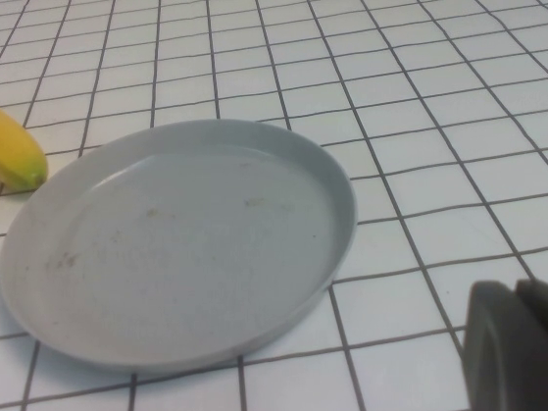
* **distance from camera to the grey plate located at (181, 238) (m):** 0.342
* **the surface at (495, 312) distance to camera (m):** 0.099
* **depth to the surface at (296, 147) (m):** 0.377
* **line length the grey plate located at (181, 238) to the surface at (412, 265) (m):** 0.130
